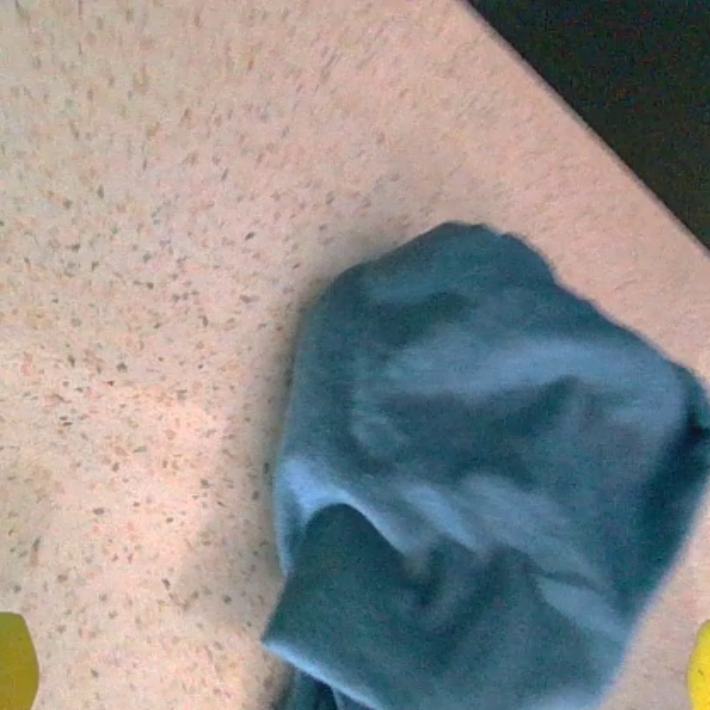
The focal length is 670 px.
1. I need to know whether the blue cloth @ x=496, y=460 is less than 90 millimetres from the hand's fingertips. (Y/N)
N
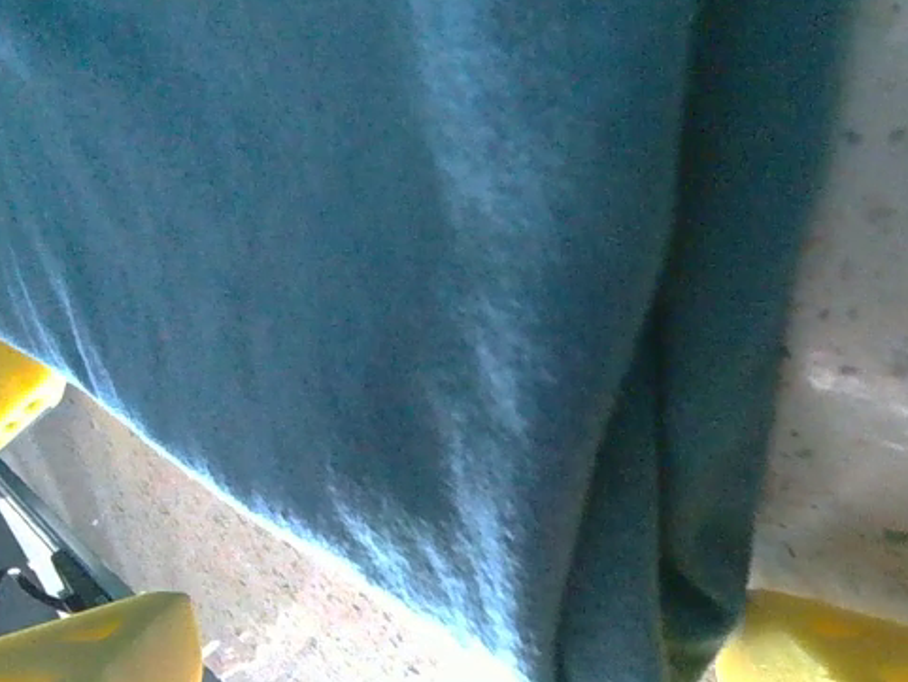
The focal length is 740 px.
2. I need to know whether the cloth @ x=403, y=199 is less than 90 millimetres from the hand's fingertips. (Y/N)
Y
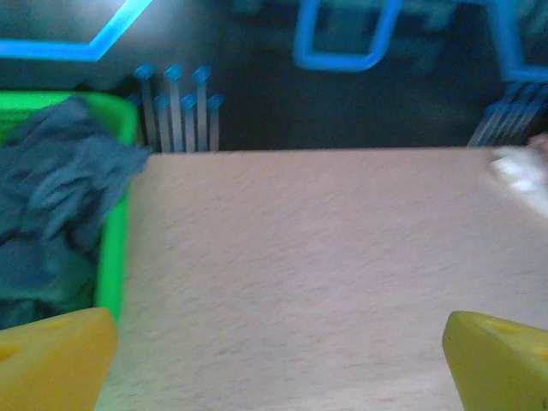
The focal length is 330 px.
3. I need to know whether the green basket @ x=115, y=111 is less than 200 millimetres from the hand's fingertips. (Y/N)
N
